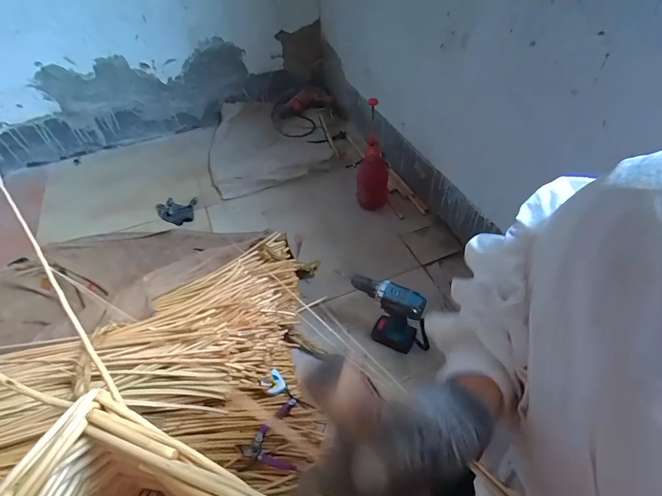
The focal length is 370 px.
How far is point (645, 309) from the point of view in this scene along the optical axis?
0.222 metres

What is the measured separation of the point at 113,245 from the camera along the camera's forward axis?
4.401ft

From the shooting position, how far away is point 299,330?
39.50 inches

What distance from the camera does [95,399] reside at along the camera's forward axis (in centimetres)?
24.3

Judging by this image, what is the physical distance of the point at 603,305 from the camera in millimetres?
230

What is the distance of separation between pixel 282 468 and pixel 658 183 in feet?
2.719

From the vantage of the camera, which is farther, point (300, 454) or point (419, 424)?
point (300, 454)

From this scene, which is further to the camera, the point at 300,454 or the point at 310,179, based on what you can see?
the point at 310,179

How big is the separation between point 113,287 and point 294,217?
2.221 feet

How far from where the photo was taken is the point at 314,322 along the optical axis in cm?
104.2

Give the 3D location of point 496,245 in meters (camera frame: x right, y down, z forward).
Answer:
(0.167, -0.002, 0.372)

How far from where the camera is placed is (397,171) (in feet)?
4.805

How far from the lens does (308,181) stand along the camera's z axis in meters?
1.551

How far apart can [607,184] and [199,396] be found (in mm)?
829

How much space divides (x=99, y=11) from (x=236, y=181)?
0.863 metres

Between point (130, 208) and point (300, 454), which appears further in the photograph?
point (130, 208)

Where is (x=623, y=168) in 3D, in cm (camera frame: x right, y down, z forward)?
(17.3, -4.7, 21.9)

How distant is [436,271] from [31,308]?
130.1 cm

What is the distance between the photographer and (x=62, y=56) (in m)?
1.538

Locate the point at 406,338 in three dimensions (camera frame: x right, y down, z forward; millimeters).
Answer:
(207, 249, 1015)

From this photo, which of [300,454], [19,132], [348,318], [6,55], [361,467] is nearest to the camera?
[361,467]

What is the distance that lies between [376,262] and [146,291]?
2.622 feet

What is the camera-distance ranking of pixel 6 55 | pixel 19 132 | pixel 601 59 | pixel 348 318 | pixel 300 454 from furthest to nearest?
pixel 19 132
pixel 6 55
pixel 348 318
pixel 300 454
pixel 601 59
